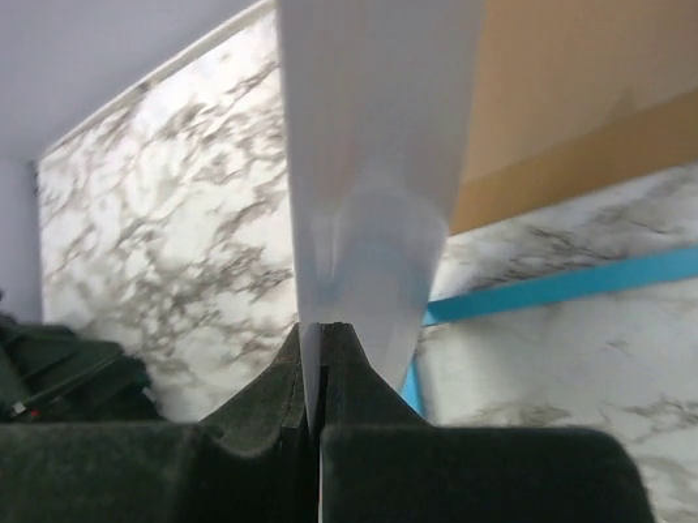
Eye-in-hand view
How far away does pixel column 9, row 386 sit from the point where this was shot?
43.5 cm.
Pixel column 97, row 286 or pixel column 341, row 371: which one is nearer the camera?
Pixel column 341, row 371.
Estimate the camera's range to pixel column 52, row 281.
85.7 cm.
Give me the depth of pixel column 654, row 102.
38.6 cm.
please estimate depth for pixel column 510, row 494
3.1 cm.
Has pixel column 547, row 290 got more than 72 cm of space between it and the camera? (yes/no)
No.
